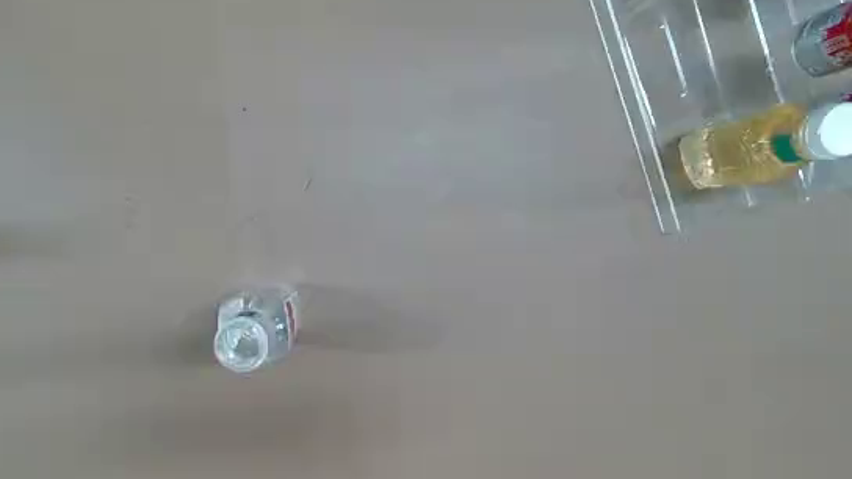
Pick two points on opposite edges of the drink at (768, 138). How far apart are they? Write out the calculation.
Real size ≈ 6.0 cm
Edges: (761, 114), (780, 180)
Apparent size = √((780 - 761)² + (180 - 114)²) = 69 px
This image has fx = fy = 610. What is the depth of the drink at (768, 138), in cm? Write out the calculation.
Depth = focal length · real size / apparent size = 610 · 6.0 / 69 = 53.0 cm
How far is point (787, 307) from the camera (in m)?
0.650
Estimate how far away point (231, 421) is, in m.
0.674
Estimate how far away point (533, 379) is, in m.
0.665
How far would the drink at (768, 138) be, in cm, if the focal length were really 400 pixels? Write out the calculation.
Depth = focal length · real size / apparent size = 400 · 6.0 / 69 = 34.8 cm
